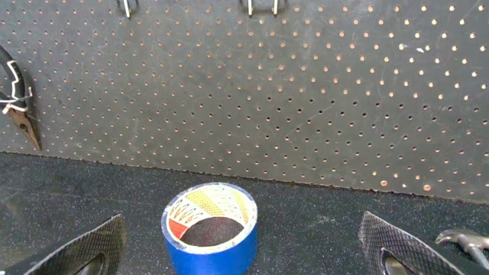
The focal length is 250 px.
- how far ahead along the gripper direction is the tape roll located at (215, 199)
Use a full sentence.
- The remaining forward travel before the fingers are even with the tape roll is 143 mm.
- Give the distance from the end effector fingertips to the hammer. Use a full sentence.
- Right now, the hammer is 276 mm from the gripper tips.
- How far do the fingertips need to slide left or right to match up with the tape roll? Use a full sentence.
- The arm's lateral step to align the jaws with the tape roll is 34 mm to the left.
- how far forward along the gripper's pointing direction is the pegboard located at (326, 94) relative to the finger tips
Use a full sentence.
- Moving straight along its axis, the tool tip reaches the level of the pegboard after 215 mm.
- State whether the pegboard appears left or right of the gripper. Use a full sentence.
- To center on the pegboard, the arm must translate right.
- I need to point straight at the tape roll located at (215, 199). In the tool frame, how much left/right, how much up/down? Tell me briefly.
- Move 34 mm to the left and 119 mm down.
